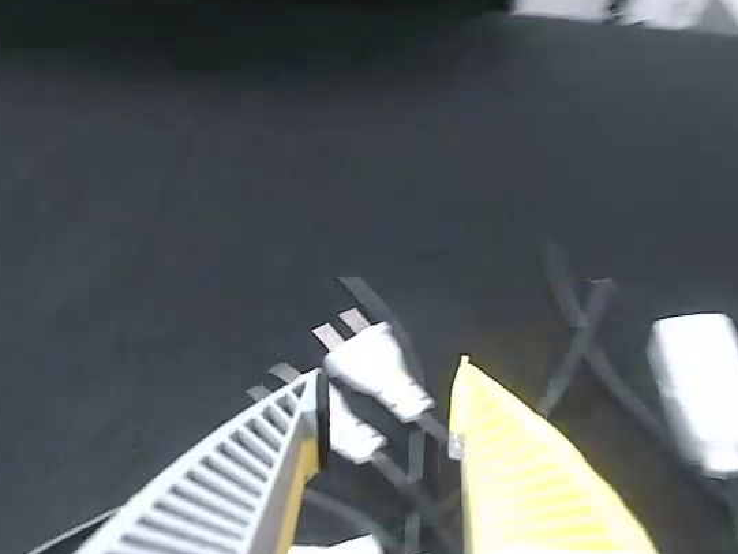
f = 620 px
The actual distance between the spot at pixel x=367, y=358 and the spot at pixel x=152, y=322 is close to 9 cm.
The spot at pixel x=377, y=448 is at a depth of 22 cm.
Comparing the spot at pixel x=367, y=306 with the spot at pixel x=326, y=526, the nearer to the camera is the spot at pixel x=326, y=526.
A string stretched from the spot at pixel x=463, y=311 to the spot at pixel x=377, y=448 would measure 7 cm.
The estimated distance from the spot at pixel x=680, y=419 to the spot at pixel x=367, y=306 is 12 cm.
